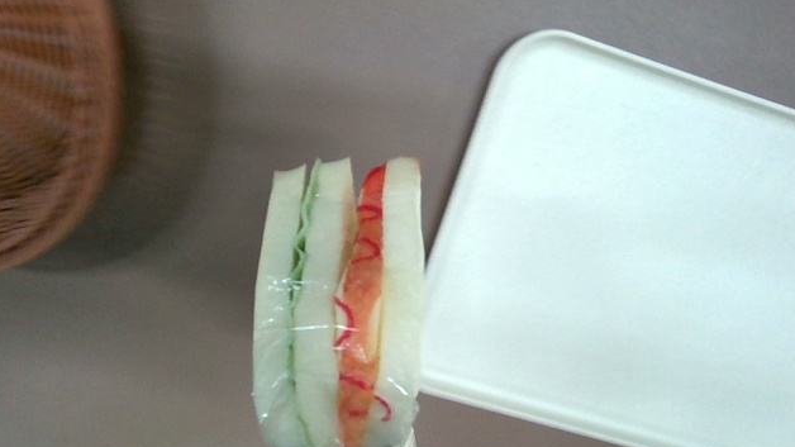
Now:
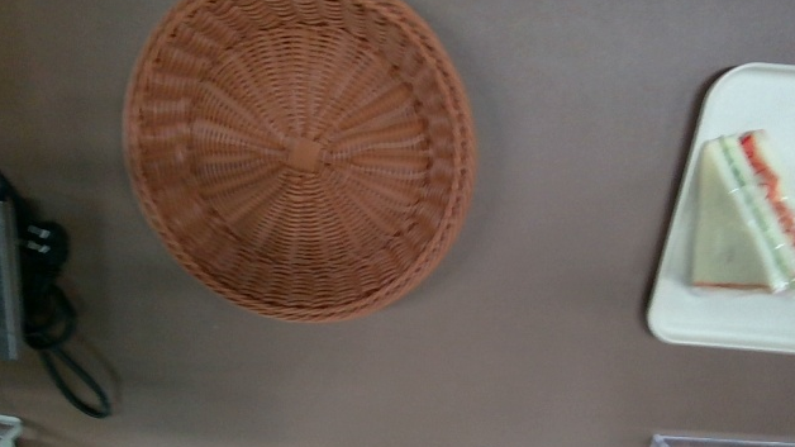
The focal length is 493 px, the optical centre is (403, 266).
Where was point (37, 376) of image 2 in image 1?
out of view
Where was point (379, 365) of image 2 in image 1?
[52, 349]
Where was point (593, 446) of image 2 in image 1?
out of view
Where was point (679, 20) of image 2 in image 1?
out of view
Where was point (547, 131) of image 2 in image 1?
[277, 75]
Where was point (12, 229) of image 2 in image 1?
out of view
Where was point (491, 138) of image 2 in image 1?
[197, 69]
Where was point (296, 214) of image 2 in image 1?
out of view
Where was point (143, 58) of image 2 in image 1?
out of view
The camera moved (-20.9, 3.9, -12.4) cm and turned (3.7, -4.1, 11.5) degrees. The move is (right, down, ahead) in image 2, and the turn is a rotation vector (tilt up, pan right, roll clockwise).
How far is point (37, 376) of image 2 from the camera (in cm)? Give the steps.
In image 1: out of view, so can't triangulate
Depth ≈ 55.8 cm
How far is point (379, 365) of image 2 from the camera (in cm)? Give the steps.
In image 1: (52, 349)
Lens distortion: small
Corrected for the turn = (52, 349) rotated by (-3.7, 4.1, -11.5) degrees = (123, 441)
Parallax in x = 123 - 379 = -256 px
Pixels from centre = 123 - 403 = -280 px
Depth = (focal length · move right - pixels from centre · move ahead) / parallax = (493 · (-20.9) - (-280) · (-12.4)) / (-256) = (-10303.7 - 3472) / (-256) = -13775.7 / (-256) = 53.8 cm
